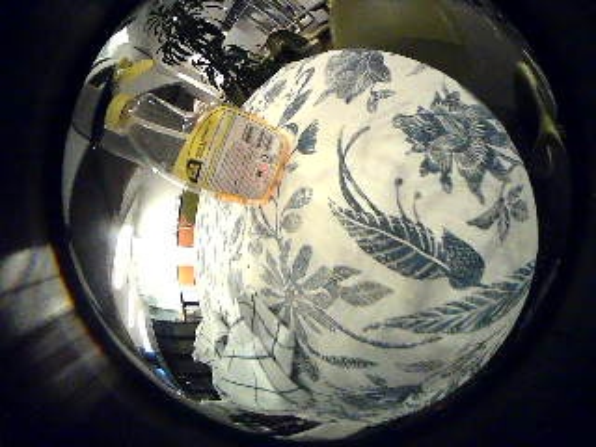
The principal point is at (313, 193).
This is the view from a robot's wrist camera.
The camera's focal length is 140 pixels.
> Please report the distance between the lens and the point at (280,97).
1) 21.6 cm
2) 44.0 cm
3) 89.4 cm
1)
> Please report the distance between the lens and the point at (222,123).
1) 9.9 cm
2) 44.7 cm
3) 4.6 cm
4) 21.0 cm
1)
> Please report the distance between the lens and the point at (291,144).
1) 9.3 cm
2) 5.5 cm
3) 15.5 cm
3)
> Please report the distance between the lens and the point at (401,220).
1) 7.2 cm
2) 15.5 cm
1)
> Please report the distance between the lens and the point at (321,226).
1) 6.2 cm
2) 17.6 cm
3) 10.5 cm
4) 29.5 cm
3)
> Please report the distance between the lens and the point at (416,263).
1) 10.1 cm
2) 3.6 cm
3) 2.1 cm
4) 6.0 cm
4)
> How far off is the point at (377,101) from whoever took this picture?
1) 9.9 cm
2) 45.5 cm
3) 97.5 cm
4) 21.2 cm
1)
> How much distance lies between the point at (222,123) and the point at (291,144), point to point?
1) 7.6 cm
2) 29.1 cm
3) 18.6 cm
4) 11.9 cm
1)
